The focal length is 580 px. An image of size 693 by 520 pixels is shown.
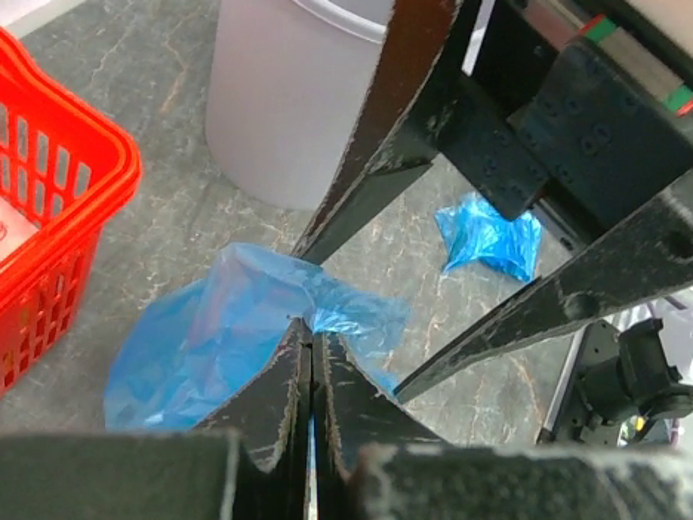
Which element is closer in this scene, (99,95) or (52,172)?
(52,172)

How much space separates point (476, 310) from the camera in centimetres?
66.7

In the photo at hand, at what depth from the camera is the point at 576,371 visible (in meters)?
0.658

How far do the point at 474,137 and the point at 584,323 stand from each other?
0.236ft

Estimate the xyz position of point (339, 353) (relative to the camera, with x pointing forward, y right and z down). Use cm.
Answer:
(11.8, -0.1, 1.9)

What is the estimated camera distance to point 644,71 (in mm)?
131

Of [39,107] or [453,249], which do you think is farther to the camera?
[453,249]

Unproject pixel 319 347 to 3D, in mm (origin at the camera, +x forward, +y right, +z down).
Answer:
(122, -6, 18)

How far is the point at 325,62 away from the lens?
43.8 centimetres

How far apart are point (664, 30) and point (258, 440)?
0.125 meters

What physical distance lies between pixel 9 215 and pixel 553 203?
1.245 feet

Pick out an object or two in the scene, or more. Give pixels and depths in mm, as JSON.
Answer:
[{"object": "grey trash bin", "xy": [282, 77], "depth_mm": 470}]

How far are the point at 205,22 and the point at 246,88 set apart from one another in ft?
0.898

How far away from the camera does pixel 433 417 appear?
585 mm

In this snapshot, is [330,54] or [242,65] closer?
[330,54]

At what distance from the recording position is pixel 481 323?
17.7 centimetres

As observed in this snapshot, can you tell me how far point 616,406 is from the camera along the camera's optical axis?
612mm

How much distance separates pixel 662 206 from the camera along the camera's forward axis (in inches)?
5.00
